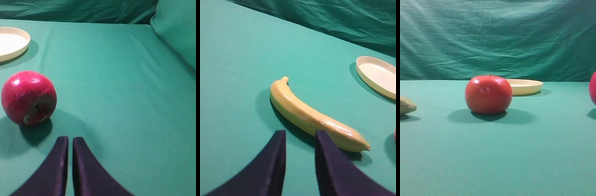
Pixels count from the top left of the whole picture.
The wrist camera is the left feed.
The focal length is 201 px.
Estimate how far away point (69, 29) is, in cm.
61.9
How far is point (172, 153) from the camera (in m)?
0.28
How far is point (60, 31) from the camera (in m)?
0.60
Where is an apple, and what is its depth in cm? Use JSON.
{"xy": [29, 103], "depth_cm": 26.5}
